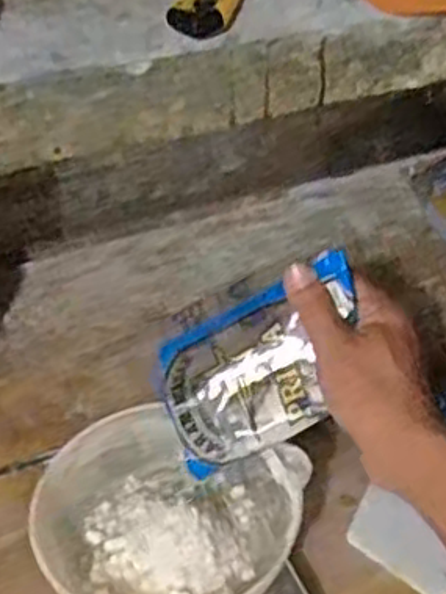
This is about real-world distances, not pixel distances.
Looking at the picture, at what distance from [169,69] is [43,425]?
0.34 m

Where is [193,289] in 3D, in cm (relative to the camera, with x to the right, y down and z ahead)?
(-2.6, -0.7, 86.6)

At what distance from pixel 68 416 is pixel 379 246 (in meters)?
0.33

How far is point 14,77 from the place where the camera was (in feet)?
1.64

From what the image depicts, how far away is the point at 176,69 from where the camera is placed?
0.53 m

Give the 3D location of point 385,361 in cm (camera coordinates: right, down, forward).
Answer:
(9.3, 3.7, 51.9)

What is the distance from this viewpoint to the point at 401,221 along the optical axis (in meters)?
0.87

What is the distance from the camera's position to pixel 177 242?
881 mm

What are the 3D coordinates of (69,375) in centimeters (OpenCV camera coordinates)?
(-12.4, 6.4, 78.2)

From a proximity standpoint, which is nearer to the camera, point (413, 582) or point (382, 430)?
point (382, 430)

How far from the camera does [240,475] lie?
667 millimetres

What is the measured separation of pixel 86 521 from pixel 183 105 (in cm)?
29.2

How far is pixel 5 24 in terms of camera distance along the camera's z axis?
1.801 ft

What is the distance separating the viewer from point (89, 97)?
20.41 inches

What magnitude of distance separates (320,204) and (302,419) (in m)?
0.38

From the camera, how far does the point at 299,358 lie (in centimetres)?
57.2

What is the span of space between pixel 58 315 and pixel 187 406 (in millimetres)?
273

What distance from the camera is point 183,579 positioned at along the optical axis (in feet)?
1.97

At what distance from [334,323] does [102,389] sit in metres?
0.30
